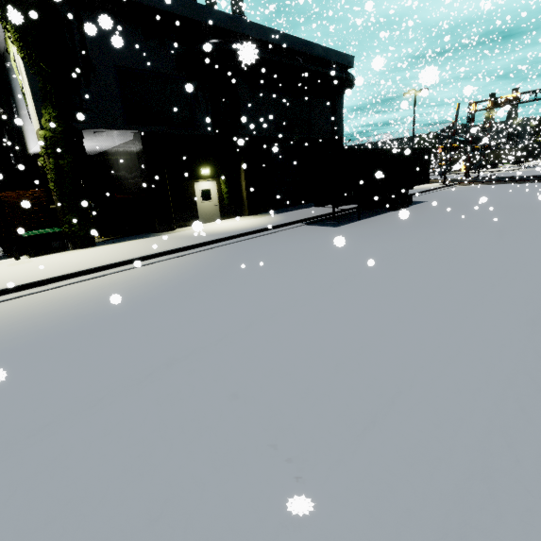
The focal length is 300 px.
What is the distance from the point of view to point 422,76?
1.88 m

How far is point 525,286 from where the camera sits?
6.45 metres

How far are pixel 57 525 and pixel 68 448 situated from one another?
872 mm

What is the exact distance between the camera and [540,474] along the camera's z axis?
2678 mm

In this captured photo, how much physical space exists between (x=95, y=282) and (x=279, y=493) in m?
8.46

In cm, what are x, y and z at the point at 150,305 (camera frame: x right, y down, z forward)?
(-280, 81, 697)

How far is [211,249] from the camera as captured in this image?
1214 cm

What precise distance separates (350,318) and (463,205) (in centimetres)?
1701

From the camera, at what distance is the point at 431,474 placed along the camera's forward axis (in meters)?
2.73

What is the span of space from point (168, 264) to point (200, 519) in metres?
8.72

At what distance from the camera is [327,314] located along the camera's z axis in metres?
5.83

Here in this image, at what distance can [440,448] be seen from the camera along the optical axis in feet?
9.73

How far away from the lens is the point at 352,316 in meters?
5.68

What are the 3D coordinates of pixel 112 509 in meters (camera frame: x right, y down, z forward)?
(-1.36, 2.06, 2.60)

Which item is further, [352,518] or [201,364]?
[201,364]

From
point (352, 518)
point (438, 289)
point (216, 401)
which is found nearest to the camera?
point (352, 518)

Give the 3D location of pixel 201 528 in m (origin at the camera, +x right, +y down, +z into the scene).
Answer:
(-0.55, 2.05, 2.42)

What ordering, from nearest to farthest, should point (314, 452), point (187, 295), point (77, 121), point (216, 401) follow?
point (314, 452) < point (216, 401) < point (187, 295) < point (77, 121)

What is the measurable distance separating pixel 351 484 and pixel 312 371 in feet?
5.25

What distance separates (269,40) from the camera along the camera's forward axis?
17.4 m

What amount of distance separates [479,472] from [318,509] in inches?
57.5

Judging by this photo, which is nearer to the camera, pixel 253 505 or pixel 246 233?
pixel 253 505

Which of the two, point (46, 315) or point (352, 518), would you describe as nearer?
point (352, 518)
